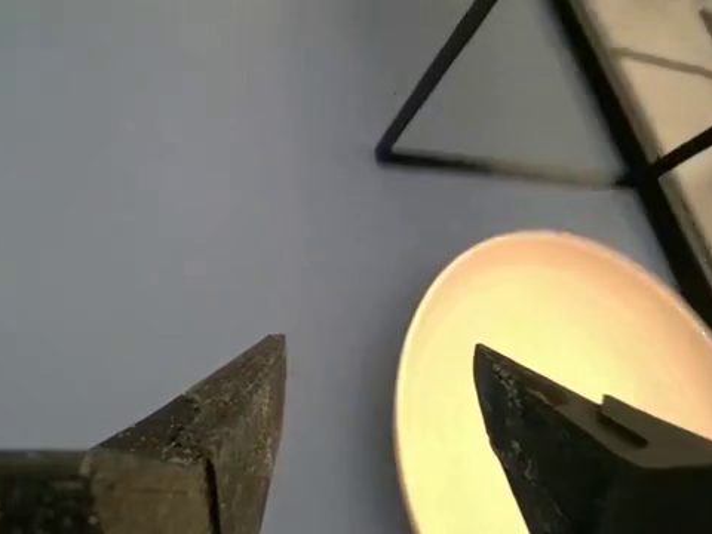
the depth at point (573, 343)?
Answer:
25.0 centimeters
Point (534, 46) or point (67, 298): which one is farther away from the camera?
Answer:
point (534, 46)
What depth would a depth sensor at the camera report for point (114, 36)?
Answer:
24.0 centimeters
